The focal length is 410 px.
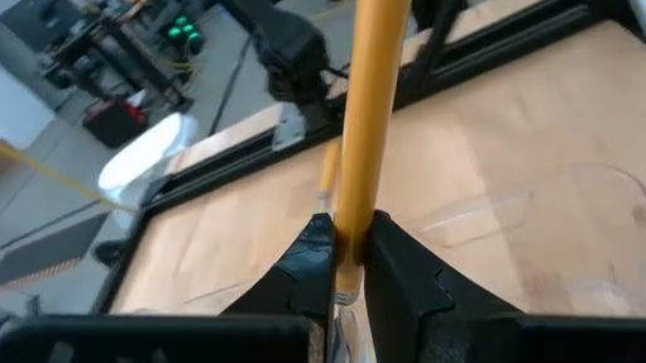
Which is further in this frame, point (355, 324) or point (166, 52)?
point (166, 52)

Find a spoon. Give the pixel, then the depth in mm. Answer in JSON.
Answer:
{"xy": [374, 75], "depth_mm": 73}

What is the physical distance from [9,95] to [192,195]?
5.150 metres

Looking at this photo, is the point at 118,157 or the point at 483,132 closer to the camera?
the point at 483,132

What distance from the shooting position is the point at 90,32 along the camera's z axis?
3.335 metres

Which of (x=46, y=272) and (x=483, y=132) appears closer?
(x=483, y=132)

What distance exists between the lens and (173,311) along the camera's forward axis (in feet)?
1.702

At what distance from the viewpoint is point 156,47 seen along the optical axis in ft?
12.180

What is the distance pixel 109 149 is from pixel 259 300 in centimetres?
436.1

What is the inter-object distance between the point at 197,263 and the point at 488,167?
391 mm

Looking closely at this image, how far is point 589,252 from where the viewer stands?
316mm

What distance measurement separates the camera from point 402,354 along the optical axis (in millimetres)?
72

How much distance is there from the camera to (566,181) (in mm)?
364

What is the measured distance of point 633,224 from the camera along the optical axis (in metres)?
0.313

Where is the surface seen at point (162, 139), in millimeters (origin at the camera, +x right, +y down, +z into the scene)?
(-684, -177, 1705)

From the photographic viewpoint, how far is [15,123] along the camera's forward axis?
176.22 inches

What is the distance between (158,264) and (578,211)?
54.2cm

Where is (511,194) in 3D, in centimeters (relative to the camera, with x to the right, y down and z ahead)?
(17.3, 1.1, 38.3)
